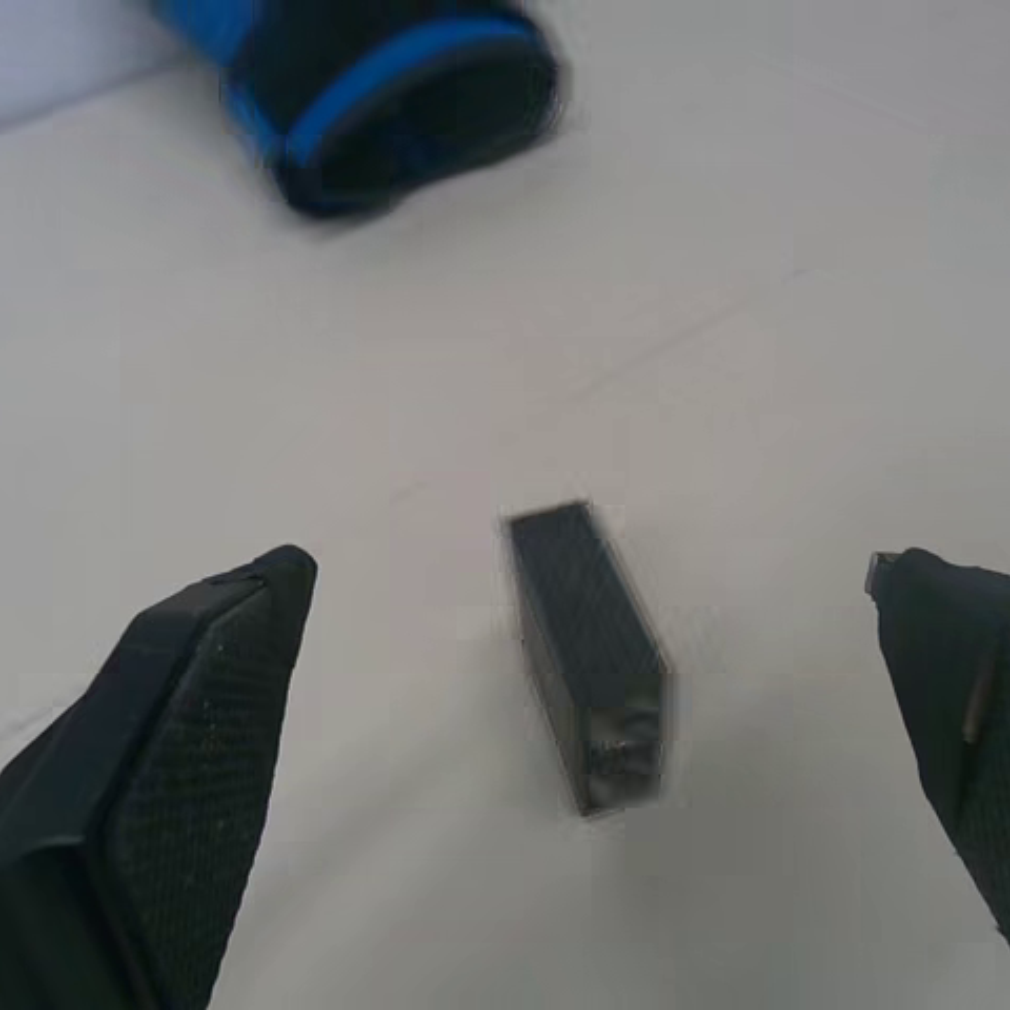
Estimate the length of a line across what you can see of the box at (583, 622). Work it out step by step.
Physical span ≈ 6.2 cm
Endpoints: (545, 510), (643, 799)
Apparent span = sqrt((643 - 545)^2 + (799 - 510)^2) = 305 px
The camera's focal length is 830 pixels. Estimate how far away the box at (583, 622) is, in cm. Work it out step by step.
Depth = focal length * physical span / apparent span = 830 * 6.2 / 305 = 16.9 cm
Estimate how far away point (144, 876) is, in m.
0.061
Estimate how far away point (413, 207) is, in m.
0.346
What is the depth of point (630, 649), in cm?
15.4
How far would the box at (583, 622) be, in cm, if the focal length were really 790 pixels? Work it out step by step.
Depth = focal length * physical span / apparent span = 790 * 6.2 / 305 = 16.1 cm
